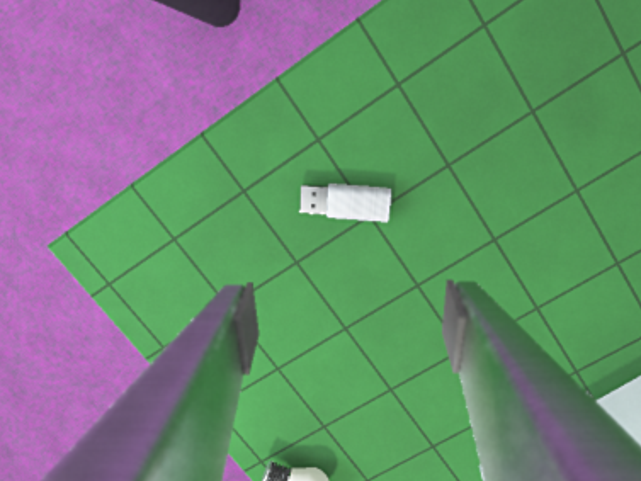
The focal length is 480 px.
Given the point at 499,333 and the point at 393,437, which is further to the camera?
the point at 393,437

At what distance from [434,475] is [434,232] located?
0.448 ft

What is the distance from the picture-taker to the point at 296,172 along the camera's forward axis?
0.22 metres

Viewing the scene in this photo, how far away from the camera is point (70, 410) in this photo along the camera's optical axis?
1.30 meters

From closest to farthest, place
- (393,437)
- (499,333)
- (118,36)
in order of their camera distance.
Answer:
(499,333) < (393,437) < (118,36)

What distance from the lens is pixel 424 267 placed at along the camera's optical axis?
226 millimetres

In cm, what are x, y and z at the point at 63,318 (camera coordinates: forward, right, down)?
(121.6, -62.6, 19.0)

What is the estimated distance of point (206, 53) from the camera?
39.48 inches

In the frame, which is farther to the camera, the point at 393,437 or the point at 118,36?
the point at 118,36

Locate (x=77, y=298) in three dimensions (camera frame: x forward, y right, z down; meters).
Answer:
(1.197, -0.585, 0.138)

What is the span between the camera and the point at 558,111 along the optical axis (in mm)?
200

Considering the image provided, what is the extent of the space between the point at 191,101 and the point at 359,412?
3.020 feet

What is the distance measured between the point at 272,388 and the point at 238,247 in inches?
3.04

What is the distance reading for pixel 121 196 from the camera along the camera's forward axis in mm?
225

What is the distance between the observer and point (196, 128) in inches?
41.39

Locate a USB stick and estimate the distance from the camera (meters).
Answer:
(346, 201), 0.210 meters

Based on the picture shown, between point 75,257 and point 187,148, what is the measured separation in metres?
0.08

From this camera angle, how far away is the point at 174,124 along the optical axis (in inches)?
41.44
